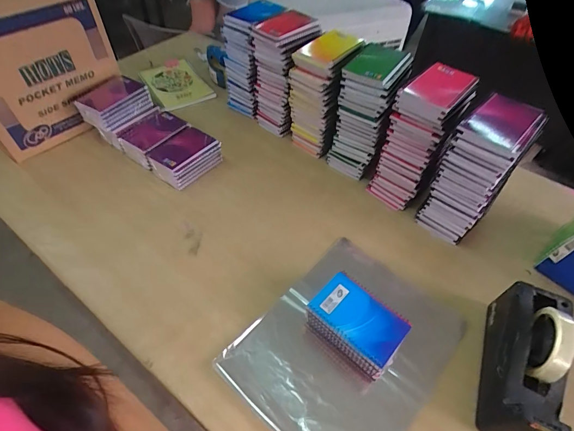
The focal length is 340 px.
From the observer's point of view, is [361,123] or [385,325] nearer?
[385,325]

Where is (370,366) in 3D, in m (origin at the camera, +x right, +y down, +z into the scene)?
(0.113, 0.205, 0.458)

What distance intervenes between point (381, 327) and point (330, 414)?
138 millimetres

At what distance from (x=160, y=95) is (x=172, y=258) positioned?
2.069 feet

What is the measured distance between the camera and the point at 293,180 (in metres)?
0.78

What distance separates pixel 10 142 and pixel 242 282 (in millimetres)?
628

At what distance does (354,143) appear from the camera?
28.81 inches

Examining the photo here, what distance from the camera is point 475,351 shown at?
53.6 centimetres

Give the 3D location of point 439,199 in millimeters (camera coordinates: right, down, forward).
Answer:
(289, -29, 637)

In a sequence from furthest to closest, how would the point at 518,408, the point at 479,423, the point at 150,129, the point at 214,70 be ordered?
the point at 214,70, the point at 150,129, the point at 479,423, the point at 518,408

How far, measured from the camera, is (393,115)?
0.63m

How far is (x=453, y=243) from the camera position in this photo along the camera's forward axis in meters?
0.68

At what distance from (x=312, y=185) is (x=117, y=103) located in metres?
0.49

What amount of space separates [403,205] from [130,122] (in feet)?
2.21

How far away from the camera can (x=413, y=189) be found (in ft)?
2.25

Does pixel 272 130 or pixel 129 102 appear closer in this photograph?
pixel 129 102

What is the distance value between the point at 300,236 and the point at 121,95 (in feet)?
1.75

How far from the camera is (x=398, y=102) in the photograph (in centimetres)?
60.7

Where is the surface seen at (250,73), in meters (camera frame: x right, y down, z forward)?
(-0.093, -0.365, 0.866)

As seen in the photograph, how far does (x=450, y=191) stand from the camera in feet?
1.97

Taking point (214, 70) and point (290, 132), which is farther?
point (214, 70)

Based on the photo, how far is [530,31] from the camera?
1944mm

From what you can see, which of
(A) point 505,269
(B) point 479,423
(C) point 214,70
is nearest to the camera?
(B) point 479,423
